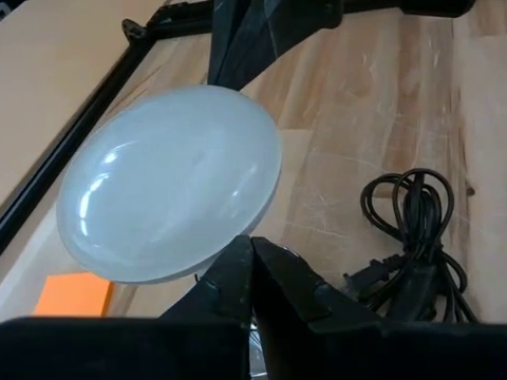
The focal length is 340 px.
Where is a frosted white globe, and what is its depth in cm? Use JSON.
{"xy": [171, 174], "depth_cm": 13.4}
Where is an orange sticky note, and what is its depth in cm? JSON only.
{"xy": [75, 296], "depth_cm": 30.7}
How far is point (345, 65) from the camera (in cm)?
38.0
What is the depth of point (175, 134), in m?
0.141
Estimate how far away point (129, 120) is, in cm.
15.1
